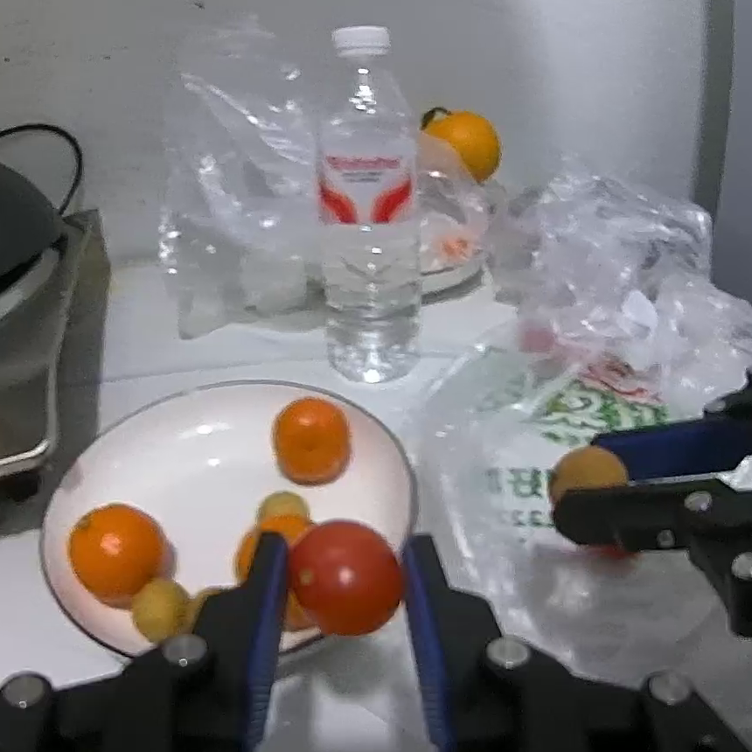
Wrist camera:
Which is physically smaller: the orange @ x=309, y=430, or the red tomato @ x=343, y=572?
the red tomato
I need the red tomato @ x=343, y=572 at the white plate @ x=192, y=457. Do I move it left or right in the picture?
left
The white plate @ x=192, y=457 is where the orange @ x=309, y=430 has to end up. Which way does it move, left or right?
left
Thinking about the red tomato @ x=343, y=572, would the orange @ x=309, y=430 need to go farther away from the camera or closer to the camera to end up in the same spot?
closer
